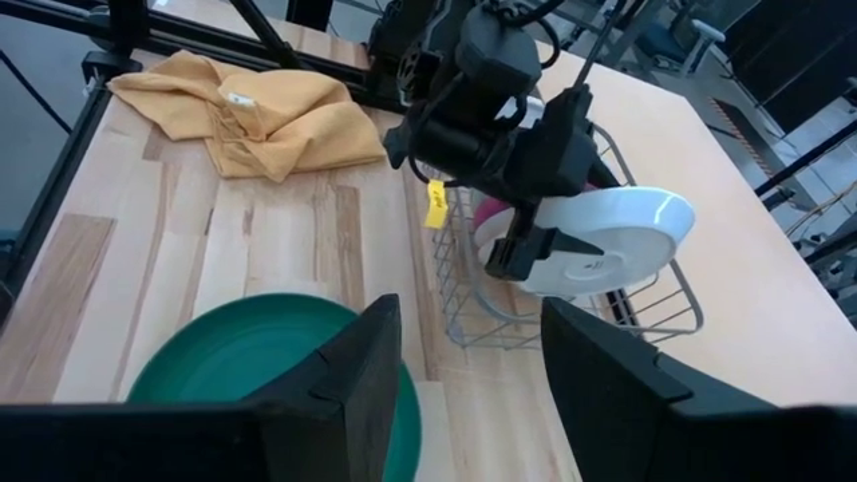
### in the photo, which way should the gripper shift sideways to get out of the way of the green plate near (248, 340)?
(1) right
(2) left
1

### Does the white dish near (632, 220) appear to the left or to the right of the green plate near (248, 340) in the frame?
(1) left
(2) right
2

### with the green plate near (248, 340) as reference, is the white dish near (632, 220) up or down in the image
(1) up
(2) down
1

